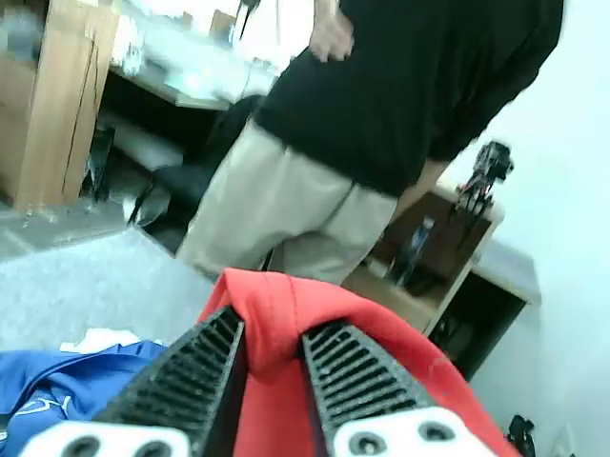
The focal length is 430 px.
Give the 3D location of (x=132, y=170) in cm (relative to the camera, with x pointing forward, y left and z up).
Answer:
(230.0, 85.3, 27.9)

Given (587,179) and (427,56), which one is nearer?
(427,56)

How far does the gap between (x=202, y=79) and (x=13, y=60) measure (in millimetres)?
777

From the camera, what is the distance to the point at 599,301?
1.29 metres

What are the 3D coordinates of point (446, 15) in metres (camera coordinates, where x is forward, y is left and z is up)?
(0.632, -0.222, 0.302)

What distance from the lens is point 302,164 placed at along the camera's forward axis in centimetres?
72.3

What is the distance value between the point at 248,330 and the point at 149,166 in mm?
2273

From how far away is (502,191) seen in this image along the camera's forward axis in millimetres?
1466

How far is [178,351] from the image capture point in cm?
9.8

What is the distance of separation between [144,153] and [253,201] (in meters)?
1.66

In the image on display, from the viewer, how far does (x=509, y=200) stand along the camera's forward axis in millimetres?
1455

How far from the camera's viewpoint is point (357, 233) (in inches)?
31.11

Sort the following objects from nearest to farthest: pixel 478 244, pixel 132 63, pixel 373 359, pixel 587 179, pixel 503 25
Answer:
pixel 373 359 < pixel 503 25 < pixel 478 244 < pixel 587 179 < pixel 132 63

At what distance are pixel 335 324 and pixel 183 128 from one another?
7.114 feet

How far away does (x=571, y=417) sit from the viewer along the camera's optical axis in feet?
4.38

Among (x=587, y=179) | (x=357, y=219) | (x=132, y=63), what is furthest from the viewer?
(x=132, y=63)

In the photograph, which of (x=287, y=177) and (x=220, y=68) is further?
(x=220, y=68)

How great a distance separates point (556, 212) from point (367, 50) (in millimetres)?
1041

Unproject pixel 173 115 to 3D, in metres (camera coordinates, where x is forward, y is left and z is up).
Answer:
(2.154, 0.592, 0.536)

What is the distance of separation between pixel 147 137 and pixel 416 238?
1649 mm

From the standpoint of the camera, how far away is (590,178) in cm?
131.4

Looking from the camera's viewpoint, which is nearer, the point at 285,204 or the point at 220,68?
the point at 285,204

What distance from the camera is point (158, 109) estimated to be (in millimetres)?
2175
